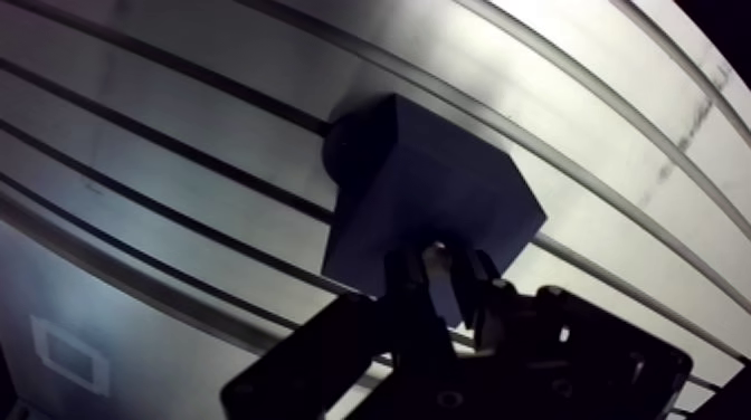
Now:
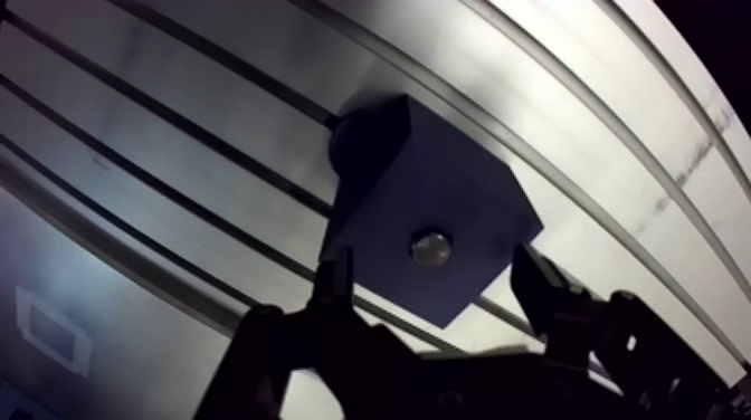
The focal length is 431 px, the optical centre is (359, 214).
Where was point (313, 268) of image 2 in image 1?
[323, 276]
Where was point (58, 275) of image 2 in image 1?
[69, 303]
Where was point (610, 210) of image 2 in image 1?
[615, 187]
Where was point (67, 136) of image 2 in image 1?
[58, 168]
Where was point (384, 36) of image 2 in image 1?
[366, 33]
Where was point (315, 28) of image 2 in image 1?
[293, 33]
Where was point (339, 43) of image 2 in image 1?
[319, 45]
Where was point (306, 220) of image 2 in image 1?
[311, 229]
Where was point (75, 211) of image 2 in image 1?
[77, 239]
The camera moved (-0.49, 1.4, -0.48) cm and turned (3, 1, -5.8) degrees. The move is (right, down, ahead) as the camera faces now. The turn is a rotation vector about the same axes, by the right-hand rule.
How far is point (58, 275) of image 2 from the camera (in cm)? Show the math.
Same point in image 1: (69, 303)
Lens distortion: too large to triangulate
Estimated depth ≈ 29.9 cm
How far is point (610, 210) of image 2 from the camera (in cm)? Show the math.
Same point in image 1: (615, 187)
Lens distortion: too large to triangulate
Estimated depth ≈ 24.7 cm
